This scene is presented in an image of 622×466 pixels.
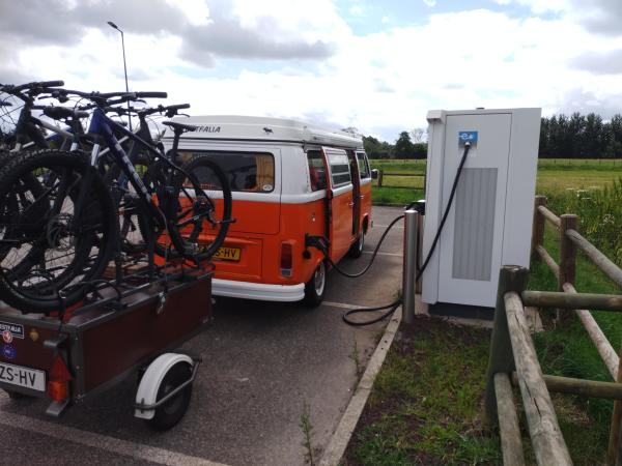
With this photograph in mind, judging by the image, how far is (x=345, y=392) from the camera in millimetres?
4012

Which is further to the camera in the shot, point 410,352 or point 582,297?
point 410,352

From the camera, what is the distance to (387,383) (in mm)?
3936

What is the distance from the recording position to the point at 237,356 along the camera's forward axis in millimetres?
4691

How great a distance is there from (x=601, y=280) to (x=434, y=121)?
3756 mm

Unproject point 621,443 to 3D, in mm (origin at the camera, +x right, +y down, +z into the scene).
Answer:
(1706, 1159, 2674)

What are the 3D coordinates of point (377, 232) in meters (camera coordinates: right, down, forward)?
(1.60, -0.01, 11.67)

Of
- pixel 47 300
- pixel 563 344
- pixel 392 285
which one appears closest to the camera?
pixel 47 300

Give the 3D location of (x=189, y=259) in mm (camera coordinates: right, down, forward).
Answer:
(-1054, 229, 4211)

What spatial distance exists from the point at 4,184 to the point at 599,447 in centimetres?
378

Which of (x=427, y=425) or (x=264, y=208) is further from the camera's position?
(x=264, y=208)

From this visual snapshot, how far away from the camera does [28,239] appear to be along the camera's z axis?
2.91m

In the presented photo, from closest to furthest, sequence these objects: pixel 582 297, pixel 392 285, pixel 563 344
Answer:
1. pixel 582 297
2. pixel 563 344
3. pixel 392 285

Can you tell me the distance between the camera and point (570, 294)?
2422 mm

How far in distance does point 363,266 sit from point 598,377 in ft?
16.1

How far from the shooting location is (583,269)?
290 inches

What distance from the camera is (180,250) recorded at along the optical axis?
13.3ft

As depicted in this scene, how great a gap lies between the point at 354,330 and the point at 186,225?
2.20 m

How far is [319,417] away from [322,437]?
0.84ft

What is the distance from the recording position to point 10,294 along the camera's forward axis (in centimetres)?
265

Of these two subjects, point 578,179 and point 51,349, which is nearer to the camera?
point 51,349

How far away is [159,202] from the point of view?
157 inches

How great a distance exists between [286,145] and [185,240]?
1.51 meters
